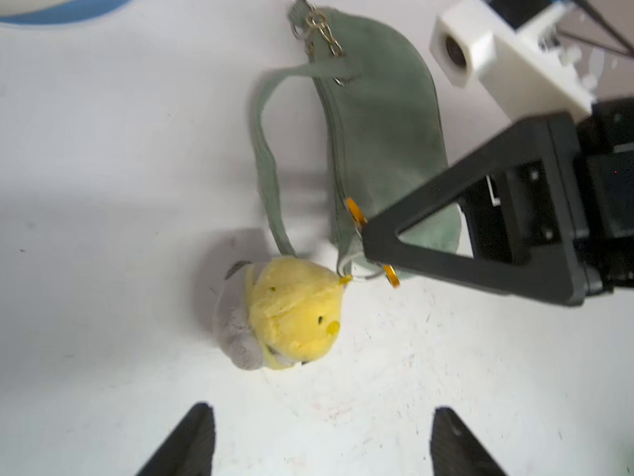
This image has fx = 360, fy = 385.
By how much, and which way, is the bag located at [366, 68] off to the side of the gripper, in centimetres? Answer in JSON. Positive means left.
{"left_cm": -4.3}

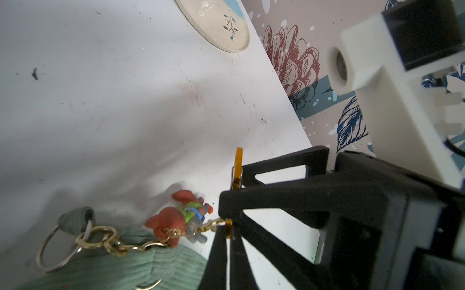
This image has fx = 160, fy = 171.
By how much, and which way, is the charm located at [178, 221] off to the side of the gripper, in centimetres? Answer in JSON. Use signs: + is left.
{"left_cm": 4.2}

